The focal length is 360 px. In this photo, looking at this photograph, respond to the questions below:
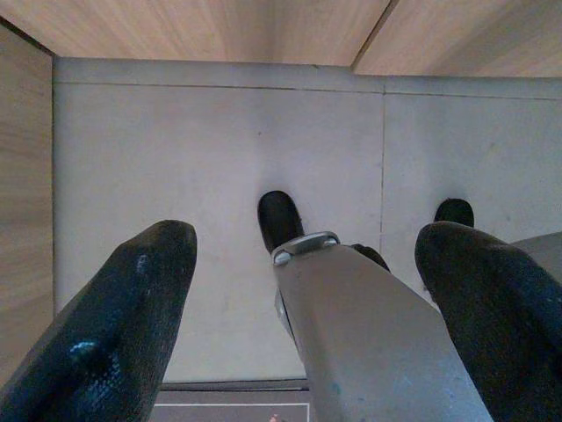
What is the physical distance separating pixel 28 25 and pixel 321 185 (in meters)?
0.48

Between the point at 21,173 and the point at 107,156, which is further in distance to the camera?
the point at 107,156

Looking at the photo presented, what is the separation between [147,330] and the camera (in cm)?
6.8

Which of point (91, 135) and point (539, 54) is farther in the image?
point (91, 135)

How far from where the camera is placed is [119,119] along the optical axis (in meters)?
0.62

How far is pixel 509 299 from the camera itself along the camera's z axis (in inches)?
2.59

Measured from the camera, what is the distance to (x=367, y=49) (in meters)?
0.51

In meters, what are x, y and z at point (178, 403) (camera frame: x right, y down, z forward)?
(-0.190, 0.355, 0.645)

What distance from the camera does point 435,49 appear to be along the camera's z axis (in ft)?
1.65

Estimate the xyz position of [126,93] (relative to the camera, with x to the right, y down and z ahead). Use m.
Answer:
(-0.273, -0.200, 0.617)

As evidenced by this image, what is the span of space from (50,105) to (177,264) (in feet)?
2.07

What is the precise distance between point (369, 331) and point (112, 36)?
538mm

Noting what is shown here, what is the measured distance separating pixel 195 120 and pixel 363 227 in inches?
13.85

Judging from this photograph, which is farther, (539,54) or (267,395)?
(267,395)

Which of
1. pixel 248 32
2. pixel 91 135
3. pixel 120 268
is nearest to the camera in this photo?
pixel 120 268

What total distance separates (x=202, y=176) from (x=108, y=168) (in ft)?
0.54

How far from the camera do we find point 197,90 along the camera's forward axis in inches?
24.49

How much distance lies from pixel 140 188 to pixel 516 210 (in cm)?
67.9

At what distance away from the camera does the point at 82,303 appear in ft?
0.20

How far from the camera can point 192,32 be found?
487 millimetres

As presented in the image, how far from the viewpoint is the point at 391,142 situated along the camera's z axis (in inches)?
25.17

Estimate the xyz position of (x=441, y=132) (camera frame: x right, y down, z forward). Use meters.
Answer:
(0.285, -0.139, 0.641)

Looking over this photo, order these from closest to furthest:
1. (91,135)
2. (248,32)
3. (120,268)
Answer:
(120,268), (248,32), (91,135)
